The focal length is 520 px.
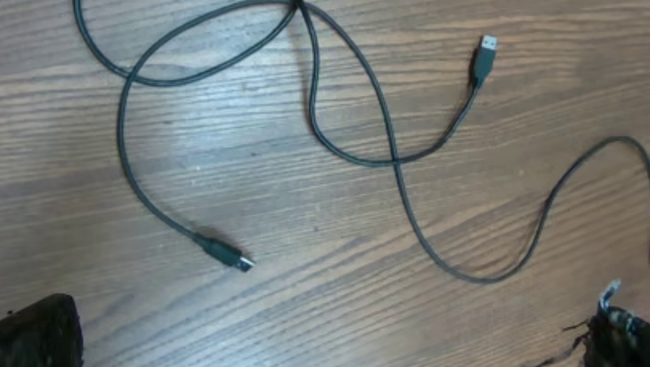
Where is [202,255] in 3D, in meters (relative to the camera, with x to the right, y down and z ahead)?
(-0.091, 0.053, 0.397)

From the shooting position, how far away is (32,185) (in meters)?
0.359

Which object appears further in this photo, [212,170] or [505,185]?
[505,185]

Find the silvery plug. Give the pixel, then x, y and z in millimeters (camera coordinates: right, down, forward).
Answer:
(484, 53), at (139, -113, 443)

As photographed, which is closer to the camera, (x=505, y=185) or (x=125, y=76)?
(x=125, y=76)

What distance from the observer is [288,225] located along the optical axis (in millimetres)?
414

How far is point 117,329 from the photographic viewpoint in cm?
38.5

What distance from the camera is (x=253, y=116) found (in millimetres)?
397

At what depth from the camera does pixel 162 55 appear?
1.226 ft

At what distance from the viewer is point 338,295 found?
1.419ft

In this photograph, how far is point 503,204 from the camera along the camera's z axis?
0.471 metres

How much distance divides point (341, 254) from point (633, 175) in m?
0.316

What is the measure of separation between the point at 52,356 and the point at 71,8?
32.9 centimetres

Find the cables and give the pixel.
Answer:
(303, 8)

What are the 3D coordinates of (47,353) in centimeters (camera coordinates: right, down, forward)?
(-4.5, 2.8, 8.8)

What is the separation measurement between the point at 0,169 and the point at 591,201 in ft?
1.641

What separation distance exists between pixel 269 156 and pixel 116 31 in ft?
0.464

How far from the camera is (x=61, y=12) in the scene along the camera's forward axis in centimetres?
35.2

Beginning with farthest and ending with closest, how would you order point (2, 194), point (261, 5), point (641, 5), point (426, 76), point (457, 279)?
point (641, 5) → point (457, 279) → point (426, 76) → point (261, 5) → point (2, 194)
